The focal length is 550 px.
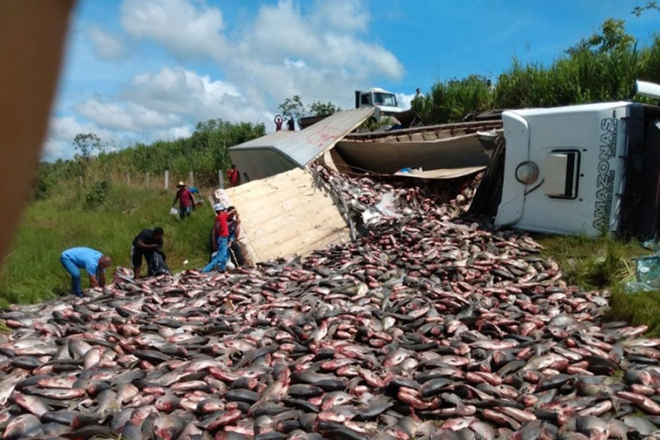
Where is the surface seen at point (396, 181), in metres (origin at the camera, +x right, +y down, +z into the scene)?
(1.47, -0.85, 12.29)

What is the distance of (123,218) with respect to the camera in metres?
16.2

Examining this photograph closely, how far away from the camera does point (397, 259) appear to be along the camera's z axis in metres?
8.92

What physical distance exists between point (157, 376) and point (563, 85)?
15.1 m

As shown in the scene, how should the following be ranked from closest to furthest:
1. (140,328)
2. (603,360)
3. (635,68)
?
1. (603,360)
2. (140,328)
3. (635,68)

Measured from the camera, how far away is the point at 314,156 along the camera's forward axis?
41.7ft

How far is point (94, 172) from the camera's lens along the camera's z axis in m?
27.0

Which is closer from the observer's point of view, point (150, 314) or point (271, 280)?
point (150, 314)

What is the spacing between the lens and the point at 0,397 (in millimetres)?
4602

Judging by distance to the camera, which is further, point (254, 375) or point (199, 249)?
point (199, 249)

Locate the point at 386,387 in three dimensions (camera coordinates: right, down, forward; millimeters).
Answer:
(469, 1385, 4574)

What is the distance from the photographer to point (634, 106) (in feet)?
27.5

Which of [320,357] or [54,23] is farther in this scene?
[320,357]

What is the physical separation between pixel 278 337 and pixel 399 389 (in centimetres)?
170

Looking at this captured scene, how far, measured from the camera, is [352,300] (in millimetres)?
7070

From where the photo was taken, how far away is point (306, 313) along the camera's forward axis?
654 centimetres

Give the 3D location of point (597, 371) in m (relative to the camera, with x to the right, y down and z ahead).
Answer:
(2.43, 1.38, 5.03)

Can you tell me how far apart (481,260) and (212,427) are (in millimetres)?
5188

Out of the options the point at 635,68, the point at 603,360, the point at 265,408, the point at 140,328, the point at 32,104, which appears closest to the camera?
the point at 32,104

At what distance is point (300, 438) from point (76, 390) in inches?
81.0

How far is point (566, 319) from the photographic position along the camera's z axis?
6.16 metres

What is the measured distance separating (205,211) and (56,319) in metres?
7.36

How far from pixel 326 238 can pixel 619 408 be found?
23.7 feet
